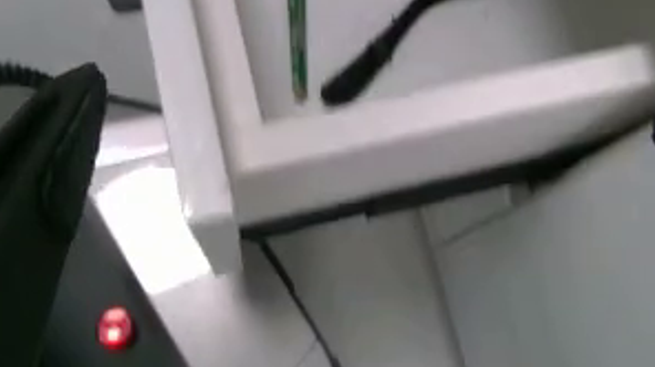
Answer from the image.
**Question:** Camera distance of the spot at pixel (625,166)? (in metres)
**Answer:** 0.330 metres

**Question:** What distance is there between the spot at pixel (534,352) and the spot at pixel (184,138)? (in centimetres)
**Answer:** 32.4 centimetres

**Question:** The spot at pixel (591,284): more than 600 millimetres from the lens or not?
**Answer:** No

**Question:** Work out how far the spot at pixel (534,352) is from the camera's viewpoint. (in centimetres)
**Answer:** 48.7 centimetres

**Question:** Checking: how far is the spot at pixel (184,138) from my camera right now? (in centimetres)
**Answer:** 25.5 centimetres

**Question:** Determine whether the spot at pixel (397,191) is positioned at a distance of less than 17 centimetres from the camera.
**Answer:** No

